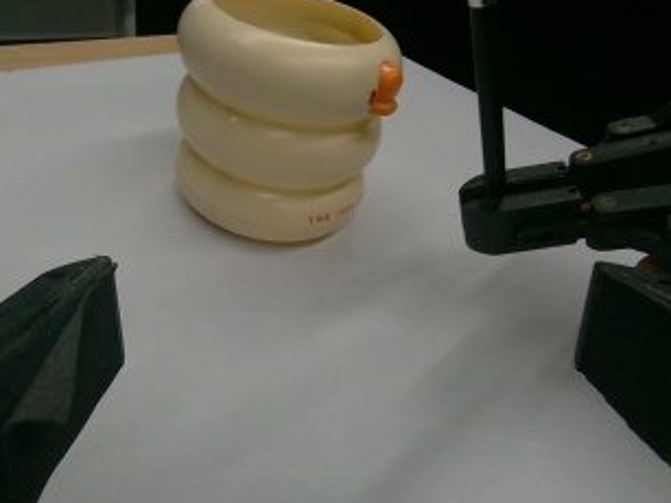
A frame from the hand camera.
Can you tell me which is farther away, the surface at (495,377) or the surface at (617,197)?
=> The surface at (495,377)
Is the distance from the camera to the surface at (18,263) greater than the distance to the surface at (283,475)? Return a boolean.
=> True
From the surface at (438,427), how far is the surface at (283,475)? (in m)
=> ~0.065 m
